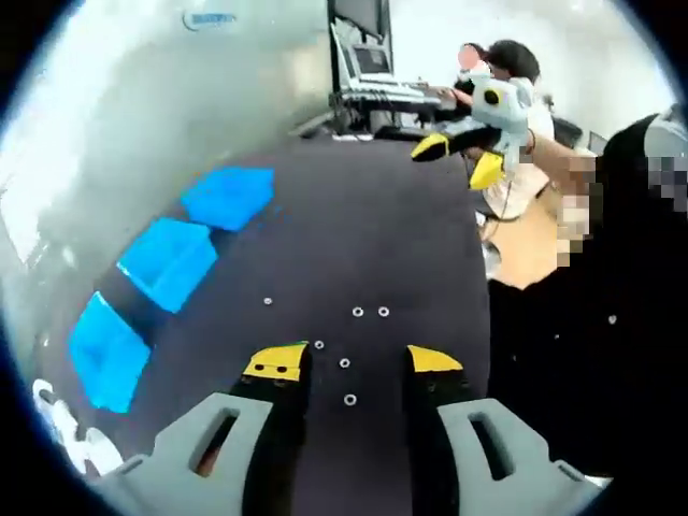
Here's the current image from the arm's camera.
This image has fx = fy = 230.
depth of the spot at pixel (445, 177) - 16.6 in
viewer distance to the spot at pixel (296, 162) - 20.6 in
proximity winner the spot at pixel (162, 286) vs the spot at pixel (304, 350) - The spot at pixel (304, 350)
